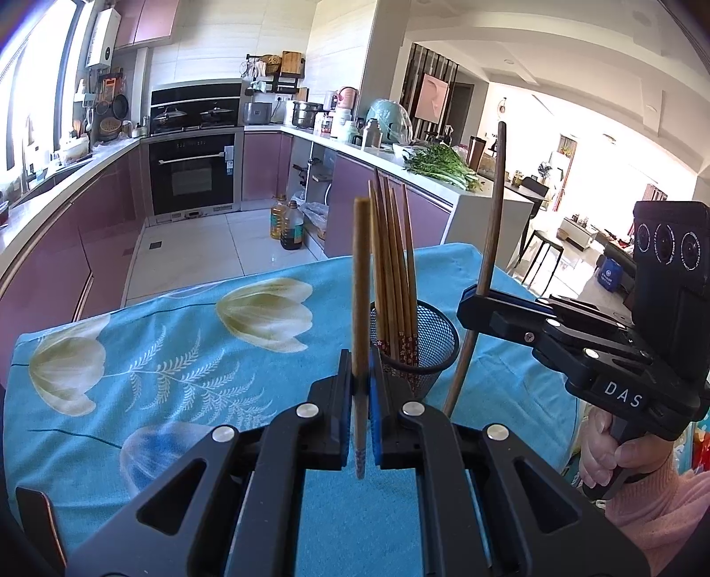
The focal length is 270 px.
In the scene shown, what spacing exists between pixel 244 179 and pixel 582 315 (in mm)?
2476

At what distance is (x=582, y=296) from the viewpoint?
256.2 cm

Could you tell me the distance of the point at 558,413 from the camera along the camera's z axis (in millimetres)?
264

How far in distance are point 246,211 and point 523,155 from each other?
16.495 feet

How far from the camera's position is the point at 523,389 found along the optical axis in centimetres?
29.6

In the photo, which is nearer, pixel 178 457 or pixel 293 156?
pixel 178 457

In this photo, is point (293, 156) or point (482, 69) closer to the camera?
point (293, 156)

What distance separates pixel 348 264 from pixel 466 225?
573mm

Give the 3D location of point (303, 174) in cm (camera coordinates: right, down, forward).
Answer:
(-39.7, -81.4, 183.5)

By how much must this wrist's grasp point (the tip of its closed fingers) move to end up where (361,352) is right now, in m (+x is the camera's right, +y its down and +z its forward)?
(0.002, -0.009, -0.023)

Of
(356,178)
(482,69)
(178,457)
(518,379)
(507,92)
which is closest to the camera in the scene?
(178,457)

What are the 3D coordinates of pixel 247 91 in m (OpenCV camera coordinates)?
(-1.072, -1.892, 1.984)

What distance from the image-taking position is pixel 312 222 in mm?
1782

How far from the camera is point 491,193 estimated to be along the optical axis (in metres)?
0.896

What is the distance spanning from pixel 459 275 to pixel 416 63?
3712 mm

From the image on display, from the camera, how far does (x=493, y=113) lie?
370.4cm

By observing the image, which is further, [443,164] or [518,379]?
[443,164]

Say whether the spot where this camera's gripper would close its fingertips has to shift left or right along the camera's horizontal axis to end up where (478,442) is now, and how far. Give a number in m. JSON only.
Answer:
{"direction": "right", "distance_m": 0.037}

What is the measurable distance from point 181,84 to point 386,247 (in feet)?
8.931

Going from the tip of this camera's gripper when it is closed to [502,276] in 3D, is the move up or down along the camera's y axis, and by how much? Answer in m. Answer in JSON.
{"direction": "up", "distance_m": 0.057}

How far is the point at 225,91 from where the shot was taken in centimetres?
181.0

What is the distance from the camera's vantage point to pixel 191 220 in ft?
6.584

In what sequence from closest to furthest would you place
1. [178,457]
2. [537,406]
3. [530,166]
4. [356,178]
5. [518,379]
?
[178,457] < [537,406] < [518,379] < [356,178] < [530,166]

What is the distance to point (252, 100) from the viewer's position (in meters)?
2.075

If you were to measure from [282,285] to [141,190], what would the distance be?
7.224 feet

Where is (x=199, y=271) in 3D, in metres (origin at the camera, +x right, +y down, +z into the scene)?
(-1.000, -0.094, 1.511)

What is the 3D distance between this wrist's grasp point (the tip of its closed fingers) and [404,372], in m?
0.074
